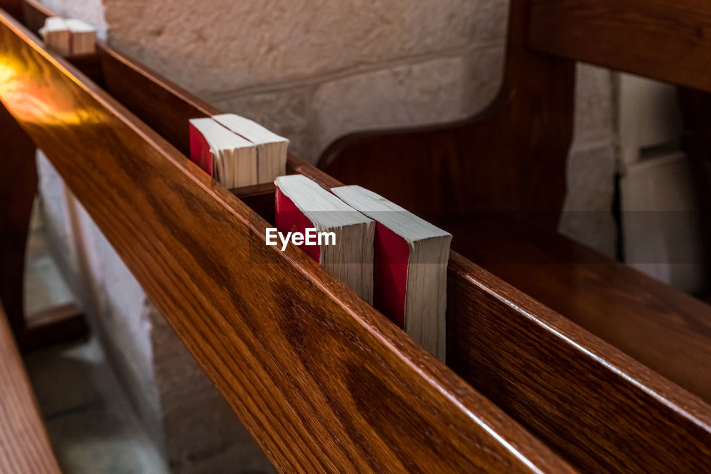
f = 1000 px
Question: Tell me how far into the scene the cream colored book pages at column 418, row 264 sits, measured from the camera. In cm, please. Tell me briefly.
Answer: 81.2 centimetres.

